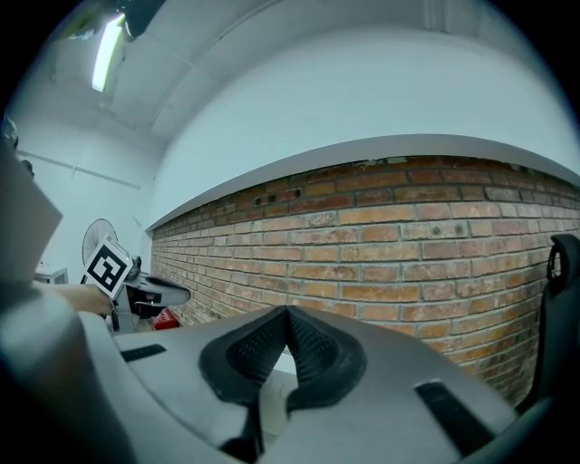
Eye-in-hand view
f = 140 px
The depth of pixel <366, 233> exceeds that of pixel <205, 329> by 31.0cm.
Between pixel <396, 151> and pixel <249, 115>, the one closer to the camera is pixel <396, 151>.
The real-world distance between pixel <247, 154> and pixel <205, 329> is approximately 53.2cm.
The Euclidean distance from pixel <394, 125> to pixel <366, 233> measures 30.2cm.
The photo places pixel <342, 318> at a depth of 8.5cm.
Pixel <394, 125> sits 23.7cm from the camera.
